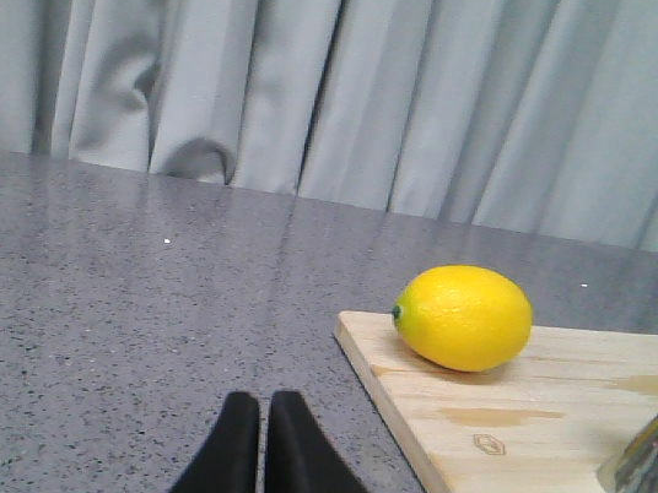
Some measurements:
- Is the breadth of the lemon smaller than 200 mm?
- yes
